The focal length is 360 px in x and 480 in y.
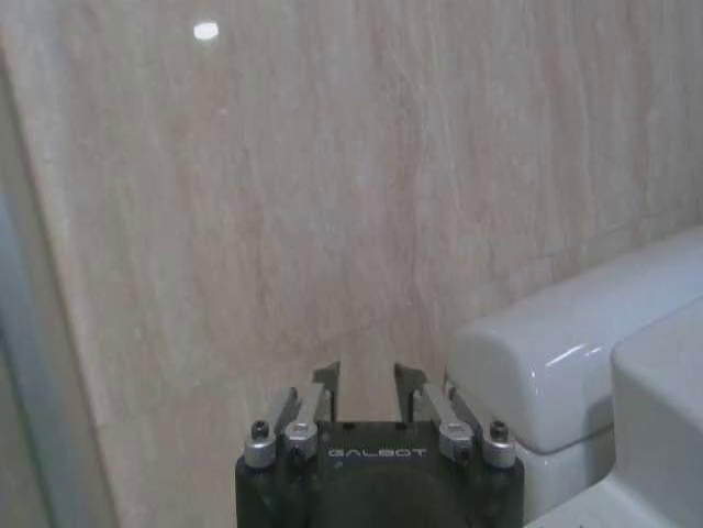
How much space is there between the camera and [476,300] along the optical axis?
480mm

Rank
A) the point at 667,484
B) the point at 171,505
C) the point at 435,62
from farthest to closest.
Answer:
the point at 435,62 → the point at 171,505 → the point at 667,484

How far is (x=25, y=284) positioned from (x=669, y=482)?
51.6 cm

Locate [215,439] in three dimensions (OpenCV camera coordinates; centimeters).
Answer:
(-15.5, 14.2, 39.1)

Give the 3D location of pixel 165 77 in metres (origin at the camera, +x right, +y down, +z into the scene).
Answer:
(-0.197, -0.146, 0.365)

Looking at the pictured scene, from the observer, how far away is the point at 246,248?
0.39m

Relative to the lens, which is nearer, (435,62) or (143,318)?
(143,318)

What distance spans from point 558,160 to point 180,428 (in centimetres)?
55.5

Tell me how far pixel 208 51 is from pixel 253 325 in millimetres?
224

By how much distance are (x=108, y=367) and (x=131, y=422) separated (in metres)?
0.05

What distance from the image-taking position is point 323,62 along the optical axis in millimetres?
409

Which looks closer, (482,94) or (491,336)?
(491,336)

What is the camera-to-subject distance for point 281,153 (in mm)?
400

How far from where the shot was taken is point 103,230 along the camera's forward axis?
35.6cm

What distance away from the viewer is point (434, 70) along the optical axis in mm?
449

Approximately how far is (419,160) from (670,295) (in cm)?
26.9

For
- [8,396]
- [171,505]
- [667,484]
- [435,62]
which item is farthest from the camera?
[435,62]

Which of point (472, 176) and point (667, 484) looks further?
point (472, 176)

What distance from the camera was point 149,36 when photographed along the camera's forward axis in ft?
1.18

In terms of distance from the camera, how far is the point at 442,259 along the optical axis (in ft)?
1.52

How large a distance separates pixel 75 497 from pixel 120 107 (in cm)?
29.7

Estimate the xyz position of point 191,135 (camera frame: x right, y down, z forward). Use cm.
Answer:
(-17.4, -10.3, 37.4)

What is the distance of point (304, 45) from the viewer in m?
0.40
